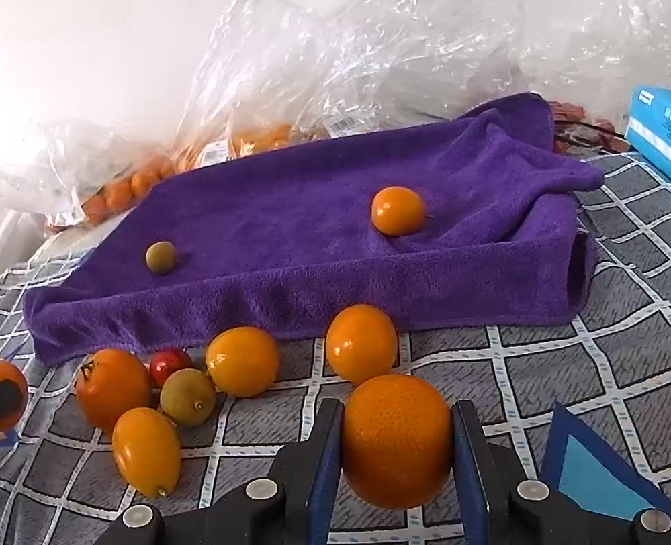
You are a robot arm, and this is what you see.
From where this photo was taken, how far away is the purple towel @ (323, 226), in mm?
About 291 mm
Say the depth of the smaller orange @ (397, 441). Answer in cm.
About 9.8 cm
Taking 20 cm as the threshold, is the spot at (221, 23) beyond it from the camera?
Yes
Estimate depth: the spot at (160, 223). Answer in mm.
About 350 mm
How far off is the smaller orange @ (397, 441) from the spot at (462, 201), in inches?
About 8.5 in
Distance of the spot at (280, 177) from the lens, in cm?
About 37.5 cm
